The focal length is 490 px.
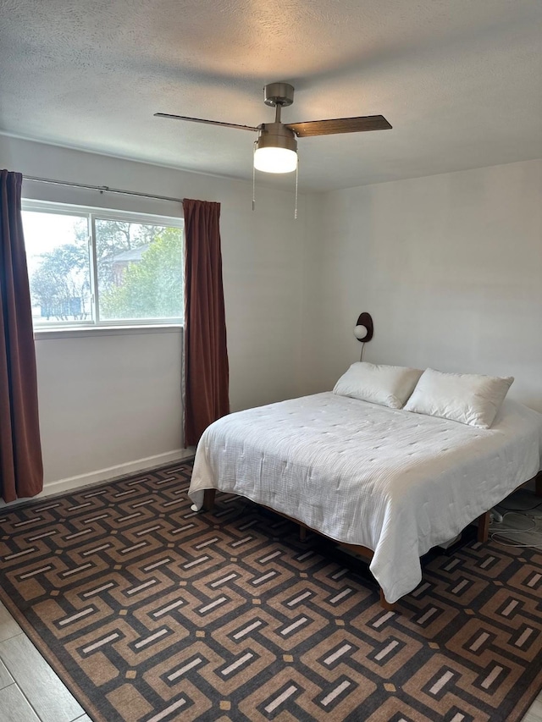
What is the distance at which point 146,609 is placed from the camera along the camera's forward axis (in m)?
2.27

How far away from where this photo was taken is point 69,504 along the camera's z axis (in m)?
3.37

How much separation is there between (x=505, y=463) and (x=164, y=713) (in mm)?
2200

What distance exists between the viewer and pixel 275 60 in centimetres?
197

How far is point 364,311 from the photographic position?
15.2 ft

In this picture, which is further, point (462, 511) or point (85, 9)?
point (462, 511)

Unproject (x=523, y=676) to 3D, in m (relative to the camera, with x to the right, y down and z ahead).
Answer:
(0.98, 1.22, 1.89)

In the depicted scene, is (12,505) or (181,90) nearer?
(181,90)

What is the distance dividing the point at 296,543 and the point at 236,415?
3.00 feet

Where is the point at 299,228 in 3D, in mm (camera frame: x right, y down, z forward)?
(289, -1353, 4980)

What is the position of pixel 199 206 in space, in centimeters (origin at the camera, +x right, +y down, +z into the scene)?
(-59, -127, 402)

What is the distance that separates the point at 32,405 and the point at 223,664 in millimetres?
2122

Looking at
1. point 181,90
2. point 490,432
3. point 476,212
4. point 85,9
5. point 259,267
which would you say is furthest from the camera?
point 259,267

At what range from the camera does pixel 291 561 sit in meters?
2.68

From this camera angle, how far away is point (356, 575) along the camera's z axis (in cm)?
254

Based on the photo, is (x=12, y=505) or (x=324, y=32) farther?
(x=12, y=505)

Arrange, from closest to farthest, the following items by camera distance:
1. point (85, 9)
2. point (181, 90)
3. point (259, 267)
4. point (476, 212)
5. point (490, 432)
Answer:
1. point (85, 9)
2. point (181, 90)
3. point (490, 432)
4. point (476, 212)
5. point (259, 267)

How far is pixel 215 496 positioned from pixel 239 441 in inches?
27.0

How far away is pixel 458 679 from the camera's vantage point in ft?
6.15

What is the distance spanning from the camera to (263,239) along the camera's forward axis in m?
4.65

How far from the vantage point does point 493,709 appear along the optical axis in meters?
1.74

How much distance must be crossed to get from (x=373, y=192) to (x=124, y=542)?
11.5 ft

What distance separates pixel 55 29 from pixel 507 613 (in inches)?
121
